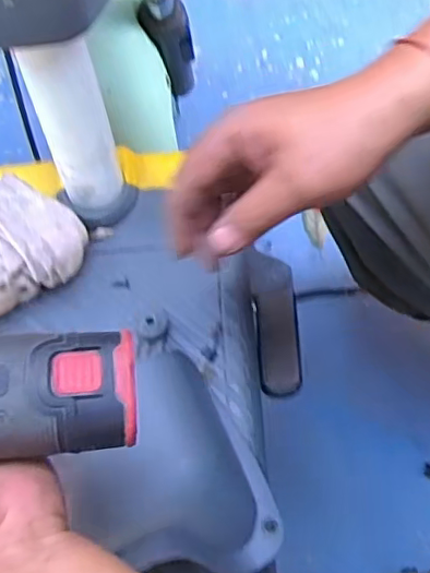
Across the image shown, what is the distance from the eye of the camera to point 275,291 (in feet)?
1.912

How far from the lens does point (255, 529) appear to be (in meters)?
0.437

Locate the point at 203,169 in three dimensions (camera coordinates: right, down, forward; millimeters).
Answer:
(-7, -68, 364)

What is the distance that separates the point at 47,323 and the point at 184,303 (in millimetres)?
114

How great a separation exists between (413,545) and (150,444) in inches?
19.11

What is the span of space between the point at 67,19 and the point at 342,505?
25.19 inches

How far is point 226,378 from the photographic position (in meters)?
0.507

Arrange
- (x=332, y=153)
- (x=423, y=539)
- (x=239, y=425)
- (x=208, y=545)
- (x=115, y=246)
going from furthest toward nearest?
1. (x=423, y=539)
2. (x=115, y=246)
3. (x=239, y=425)
4. (x=208, y=545)
5. (x=332, y=153)

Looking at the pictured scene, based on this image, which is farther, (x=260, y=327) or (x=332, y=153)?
(x=260, y=327)

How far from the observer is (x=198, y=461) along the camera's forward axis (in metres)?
0.420

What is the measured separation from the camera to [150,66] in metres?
0.624

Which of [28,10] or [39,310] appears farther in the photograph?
[39,310]

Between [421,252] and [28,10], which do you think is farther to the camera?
[421,252]

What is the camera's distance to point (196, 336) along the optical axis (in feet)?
1.688

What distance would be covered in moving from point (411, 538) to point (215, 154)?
1.951ft

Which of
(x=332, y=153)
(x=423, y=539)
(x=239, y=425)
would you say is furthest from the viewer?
(x=423, y=539)

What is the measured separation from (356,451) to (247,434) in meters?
0.365

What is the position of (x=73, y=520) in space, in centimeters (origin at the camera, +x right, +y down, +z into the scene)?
(-8.4, 13.8, 38.0)

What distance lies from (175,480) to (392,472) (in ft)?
1.537

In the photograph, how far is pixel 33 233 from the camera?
503 millimetres

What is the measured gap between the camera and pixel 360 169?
340mm

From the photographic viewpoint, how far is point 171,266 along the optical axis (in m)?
0.539

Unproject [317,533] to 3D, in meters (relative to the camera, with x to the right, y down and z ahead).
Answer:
(0.124, 0.299, 0.769)
